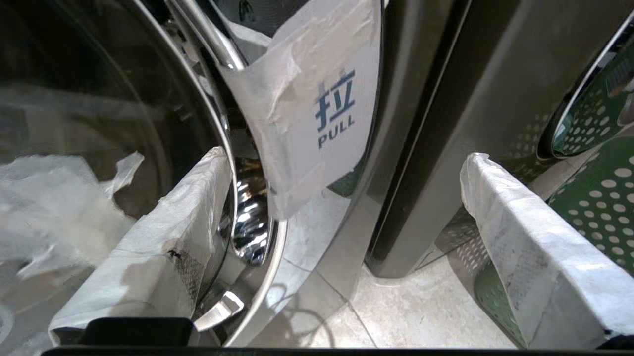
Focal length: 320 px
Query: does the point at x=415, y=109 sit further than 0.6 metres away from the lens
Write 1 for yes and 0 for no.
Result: 0
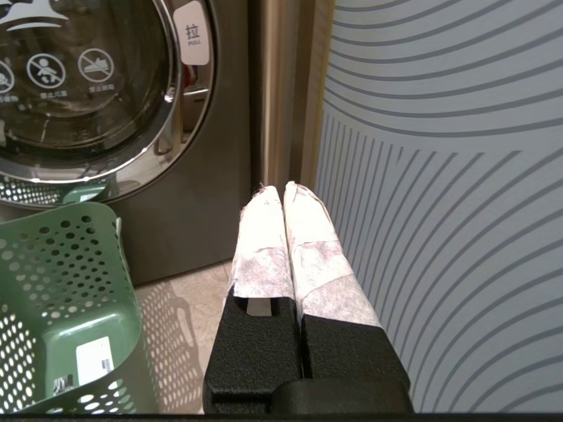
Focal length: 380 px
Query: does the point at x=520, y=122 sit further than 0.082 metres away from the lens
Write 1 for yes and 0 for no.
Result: 1
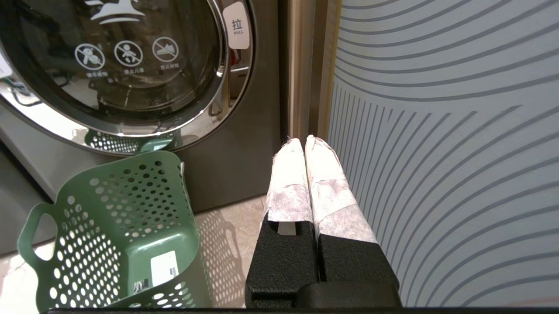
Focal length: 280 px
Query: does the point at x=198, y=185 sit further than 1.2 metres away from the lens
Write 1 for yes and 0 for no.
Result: 0
